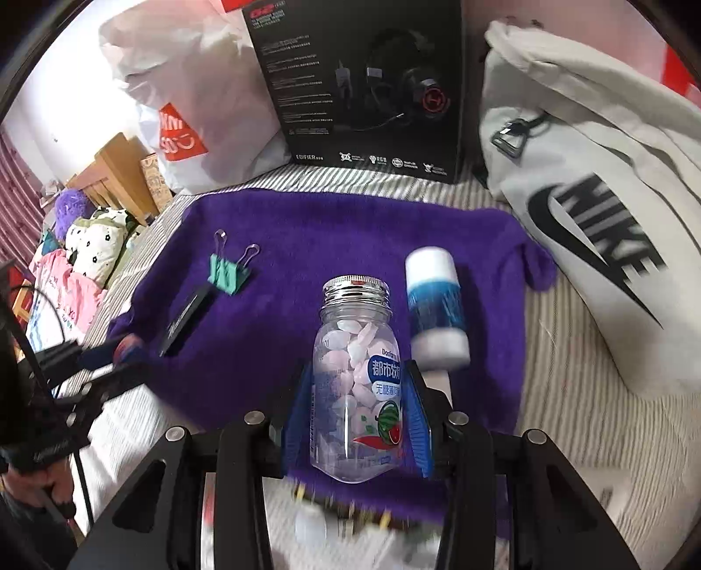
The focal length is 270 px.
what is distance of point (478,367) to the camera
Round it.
16 cm

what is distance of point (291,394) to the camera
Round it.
9 cm

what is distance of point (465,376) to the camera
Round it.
16 cm

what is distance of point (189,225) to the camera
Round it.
26 cm

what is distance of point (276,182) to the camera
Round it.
32 cm

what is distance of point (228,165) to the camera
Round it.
29 cm

